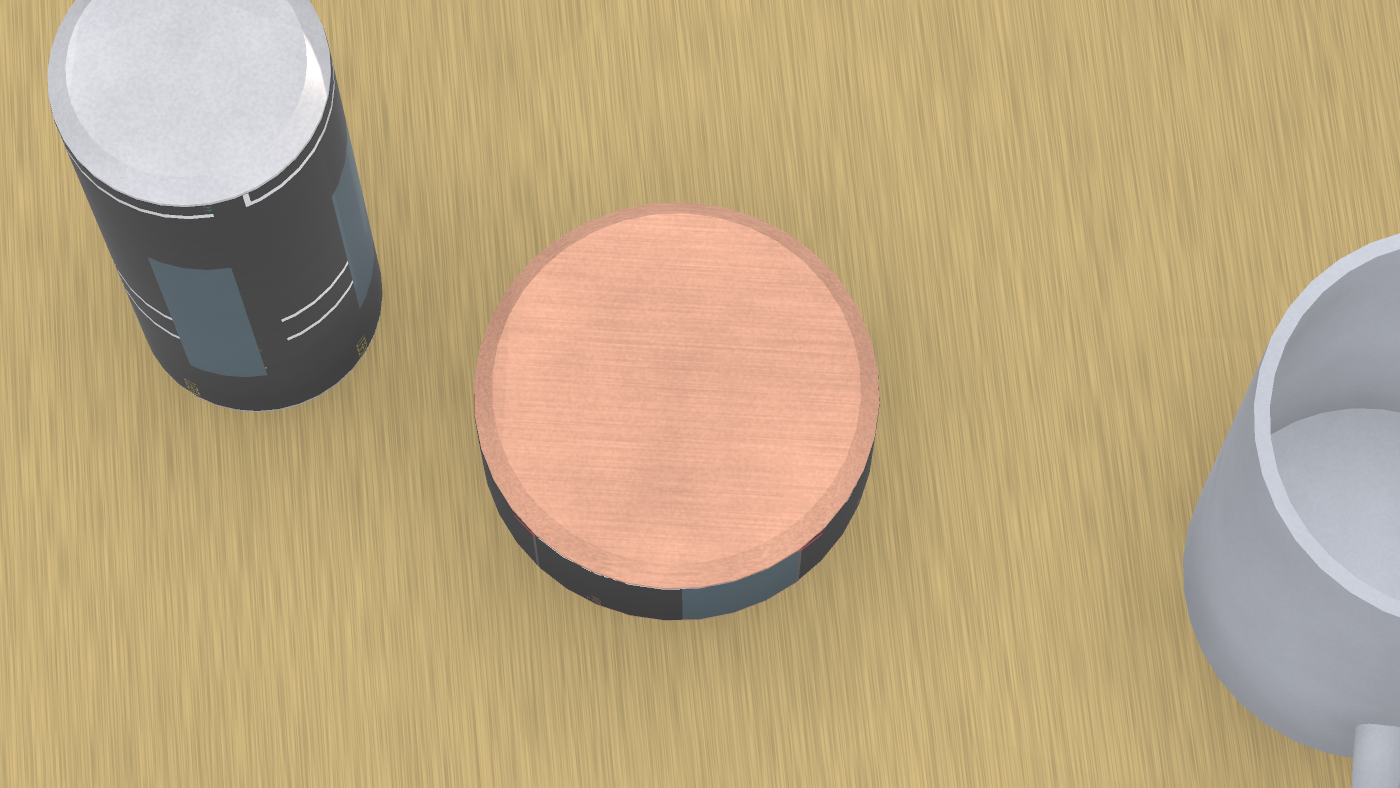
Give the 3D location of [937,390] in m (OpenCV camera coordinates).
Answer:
(0.052, -0.001, 0.832)

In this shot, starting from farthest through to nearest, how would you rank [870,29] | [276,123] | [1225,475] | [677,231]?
[870,29], [677,231], [1225,475], [276,123]

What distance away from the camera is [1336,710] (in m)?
0.78

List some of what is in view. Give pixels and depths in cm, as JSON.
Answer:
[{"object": "can", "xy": [676, 410], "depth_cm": 79.4}]

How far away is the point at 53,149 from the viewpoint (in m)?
0.85

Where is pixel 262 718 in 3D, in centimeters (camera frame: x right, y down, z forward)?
(-9.3, 6.9, 80.9)

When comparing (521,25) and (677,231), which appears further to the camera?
(521,25)

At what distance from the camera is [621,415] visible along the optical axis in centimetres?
79.3

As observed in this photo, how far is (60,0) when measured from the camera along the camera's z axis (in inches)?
33.85

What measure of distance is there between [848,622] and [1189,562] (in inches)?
2.89

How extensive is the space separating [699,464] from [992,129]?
0.379 feet

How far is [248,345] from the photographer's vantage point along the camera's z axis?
0.78 m

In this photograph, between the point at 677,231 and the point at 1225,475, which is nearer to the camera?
the point at 1225,475

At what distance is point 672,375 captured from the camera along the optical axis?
0.80 m

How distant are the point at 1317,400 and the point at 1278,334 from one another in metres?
0.10

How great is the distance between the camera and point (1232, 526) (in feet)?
2.46

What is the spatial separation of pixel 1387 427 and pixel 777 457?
137mm

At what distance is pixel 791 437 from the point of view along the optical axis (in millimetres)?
792
